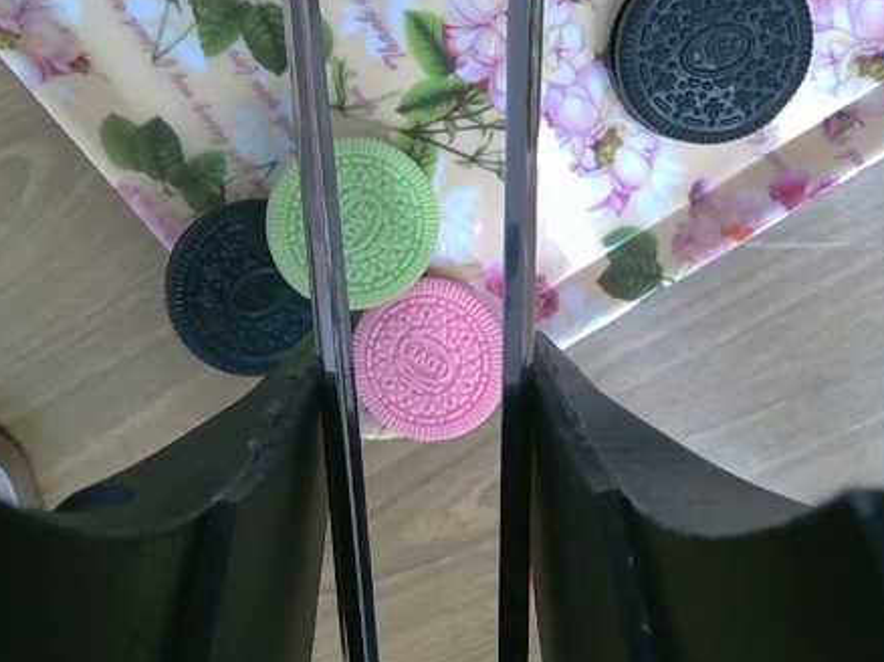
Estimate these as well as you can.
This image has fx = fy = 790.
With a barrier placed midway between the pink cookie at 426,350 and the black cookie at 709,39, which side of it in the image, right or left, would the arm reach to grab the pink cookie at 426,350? Left
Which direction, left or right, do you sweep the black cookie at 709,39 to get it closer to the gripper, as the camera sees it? Left
